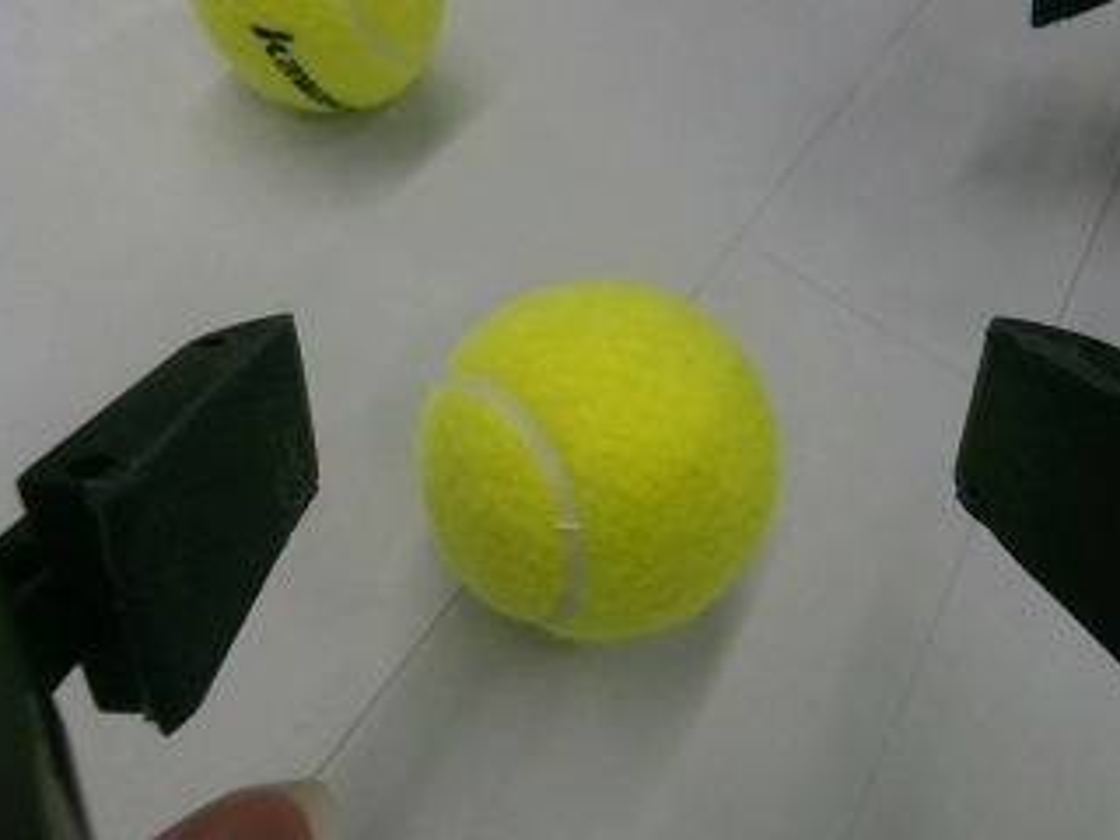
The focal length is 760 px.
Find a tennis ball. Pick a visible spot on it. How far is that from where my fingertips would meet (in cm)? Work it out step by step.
Where the fingertips would meet: at (621, 387), depth ≈ 10.8 cm
Tennis ball: at (600, 442), depth ≈ 11.4 cm
Forward = object depth - fingertip depth = 11.4 - 10.8 = 0.6 cm
Right of the fingertips ≈ -0.3 cm
Down from the fingertips ≈ 0.8 cm
Distance = sqrt(forward^2 + right^2 + down^2) = sqrt(0.6^2 + (-0.3)^2 + 0.8^2) = 1.0 cm
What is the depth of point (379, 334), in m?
0.189
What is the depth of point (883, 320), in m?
0.218
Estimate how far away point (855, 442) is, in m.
0.196
